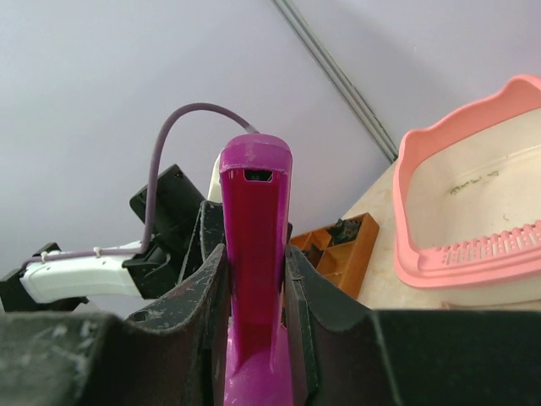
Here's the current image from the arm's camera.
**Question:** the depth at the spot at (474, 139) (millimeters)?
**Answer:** 629 millimeters

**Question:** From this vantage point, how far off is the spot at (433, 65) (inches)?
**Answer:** 27 inches

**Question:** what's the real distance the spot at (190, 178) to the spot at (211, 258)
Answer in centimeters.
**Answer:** 73 centimeters

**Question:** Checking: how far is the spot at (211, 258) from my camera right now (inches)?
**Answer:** 5 inches

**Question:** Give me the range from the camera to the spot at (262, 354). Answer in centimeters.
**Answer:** 16 centimeters

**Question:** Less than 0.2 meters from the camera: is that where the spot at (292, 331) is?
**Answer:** Yes

